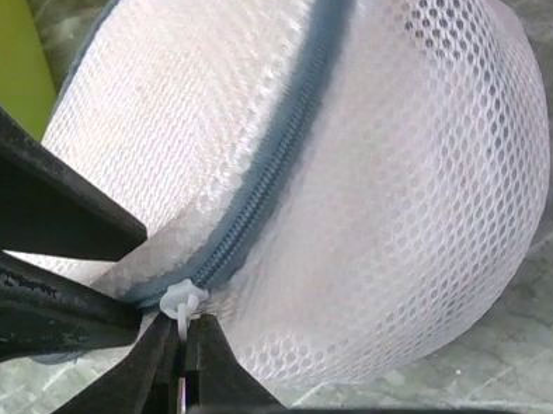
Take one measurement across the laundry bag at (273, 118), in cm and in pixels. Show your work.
Physical size ≈ 14.7 cm
Edge pixels: (98, 28), (526, 247)
Size in the image = √((526 - 98)² + (247 - 28)²) = 481 px
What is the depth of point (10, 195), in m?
0.129
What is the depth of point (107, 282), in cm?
14.3
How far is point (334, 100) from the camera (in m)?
0.133
